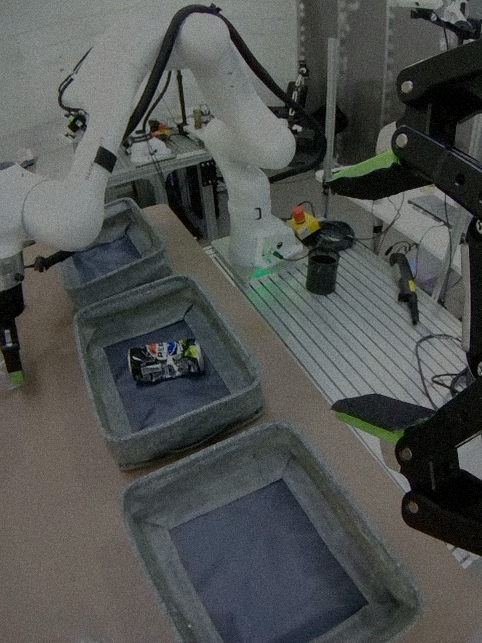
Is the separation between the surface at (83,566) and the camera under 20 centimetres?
no
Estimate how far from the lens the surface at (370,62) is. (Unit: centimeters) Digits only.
251.8
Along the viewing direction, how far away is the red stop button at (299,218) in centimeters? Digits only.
105.1
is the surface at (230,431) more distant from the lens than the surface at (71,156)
no
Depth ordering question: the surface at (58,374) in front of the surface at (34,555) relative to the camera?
no
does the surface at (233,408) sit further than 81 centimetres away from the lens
no
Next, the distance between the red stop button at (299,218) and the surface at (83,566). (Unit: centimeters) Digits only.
99.8
